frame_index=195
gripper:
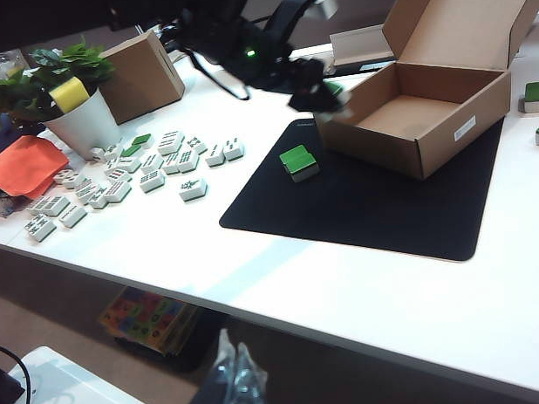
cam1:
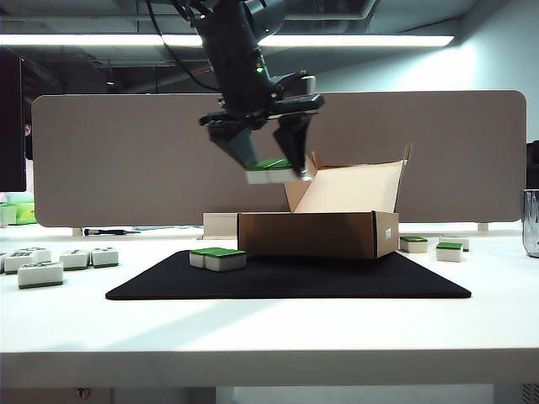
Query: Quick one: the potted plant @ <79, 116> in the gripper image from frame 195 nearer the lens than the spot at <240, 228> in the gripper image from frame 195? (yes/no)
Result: No.
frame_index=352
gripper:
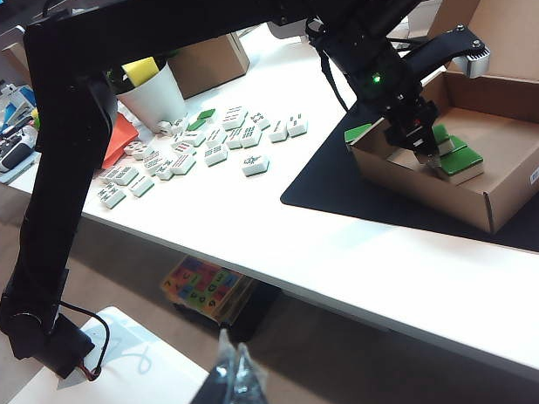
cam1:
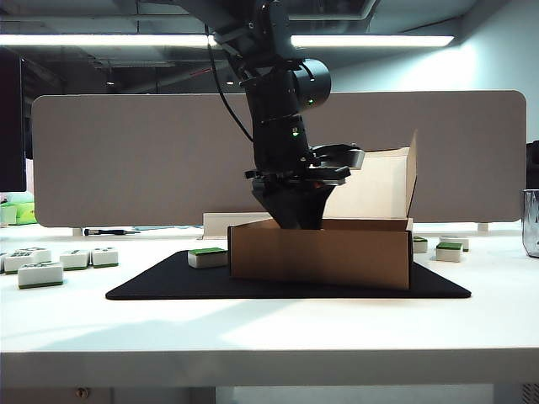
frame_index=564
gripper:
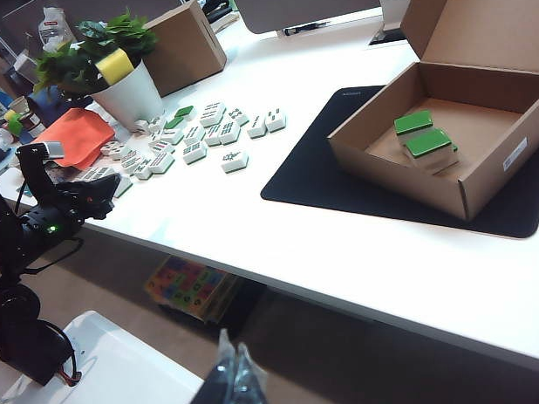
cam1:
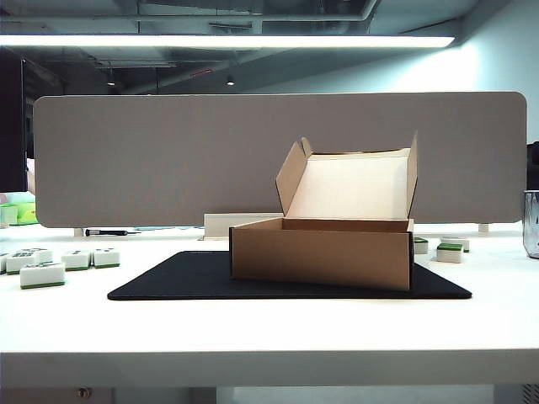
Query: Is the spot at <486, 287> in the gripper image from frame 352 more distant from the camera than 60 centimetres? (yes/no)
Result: No.
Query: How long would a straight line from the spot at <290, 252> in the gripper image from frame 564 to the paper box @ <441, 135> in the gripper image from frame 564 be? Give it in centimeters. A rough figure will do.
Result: ~23 centimetres.
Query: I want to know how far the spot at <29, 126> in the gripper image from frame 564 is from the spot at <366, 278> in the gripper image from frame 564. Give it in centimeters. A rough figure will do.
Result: ~127 centimetres.
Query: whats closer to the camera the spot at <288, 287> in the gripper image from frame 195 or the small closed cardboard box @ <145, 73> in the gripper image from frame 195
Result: The spot at <288, 287> in the gripper image from frame 195.
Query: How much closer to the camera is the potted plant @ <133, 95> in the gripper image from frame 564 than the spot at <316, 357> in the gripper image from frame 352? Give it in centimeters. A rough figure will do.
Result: 31 centimetres.
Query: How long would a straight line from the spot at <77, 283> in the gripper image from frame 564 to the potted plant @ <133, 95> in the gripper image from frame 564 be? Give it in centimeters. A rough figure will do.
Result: ~145 centimetres.
